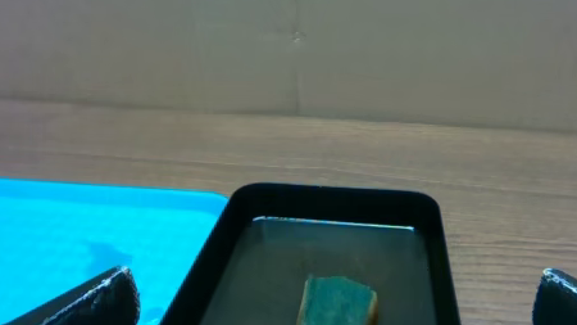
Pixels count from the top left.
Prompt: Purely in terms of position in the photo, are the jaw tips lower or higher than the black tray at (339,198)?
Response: The jaw tips are lower in the photo.

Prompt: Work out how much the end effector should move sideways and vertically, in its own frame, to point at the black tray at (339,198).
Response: You'd move 0.1 in right and 5.6 in down.

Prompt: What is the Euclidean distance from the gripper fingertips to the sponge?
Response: roughly 7.9 in

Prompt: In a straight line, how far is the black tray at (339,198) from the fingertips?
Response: Estimated at 11.7 in.

